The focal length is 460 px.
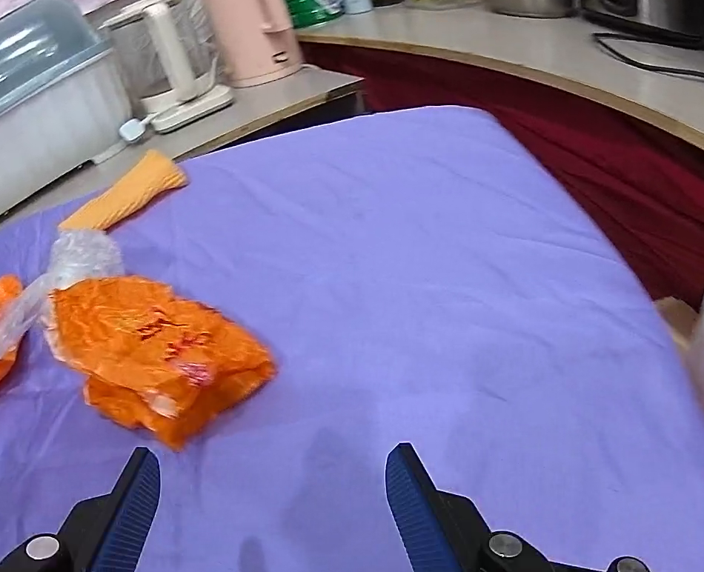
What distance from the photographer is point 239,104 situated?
2.249 feet

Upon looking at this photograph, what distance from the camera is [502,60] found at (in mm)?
471

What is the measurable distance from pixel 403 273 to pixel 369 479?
12.9 centimetres

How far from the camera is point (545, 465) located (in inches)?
6.83

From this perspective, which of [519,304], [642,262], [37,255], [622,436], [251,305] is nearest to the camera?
[622,436]

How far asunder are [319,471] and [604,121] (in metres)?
0.465

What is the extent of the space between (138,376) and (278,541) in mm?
96

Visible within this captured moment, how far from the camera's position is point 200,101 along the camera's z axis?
0.670 meters

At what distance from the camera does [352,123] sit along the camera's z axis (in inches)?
17.85

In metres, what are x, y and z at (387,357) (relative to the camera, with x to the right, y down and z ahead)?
(0.018, 0.035, 0.229)

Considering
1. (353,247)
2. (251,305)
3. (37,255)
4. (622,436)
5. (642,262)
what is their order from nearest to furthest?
1. (622,436)
2. (251,305)
3. (353,247)
4. (37,255)
5. (642,262)

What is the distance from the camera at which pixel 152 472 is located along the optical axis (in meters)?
0.099

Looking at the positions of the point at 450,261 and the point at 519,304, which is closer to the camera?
the point at 519,304

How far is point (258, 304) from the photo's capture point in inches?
10.70

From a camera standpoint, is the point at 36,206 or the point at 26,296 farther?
the point at 36,206

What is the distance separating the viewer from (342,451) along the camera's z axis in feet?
0.632

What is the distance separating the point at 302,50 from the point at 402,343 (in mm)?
799

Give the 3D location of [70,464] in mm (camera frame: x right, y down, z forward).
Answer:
(-149, 94, 198)

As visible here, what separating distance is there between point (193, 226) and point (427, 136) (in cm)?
22.3

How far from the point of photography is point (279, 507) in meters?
0.175

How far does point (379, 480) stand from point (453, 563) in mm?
115

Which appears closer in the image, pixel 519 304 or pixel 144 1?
pixel 519 304

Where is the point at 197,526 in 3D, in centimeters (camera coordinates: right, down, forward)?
(-6.5, 10.4, 17.1)
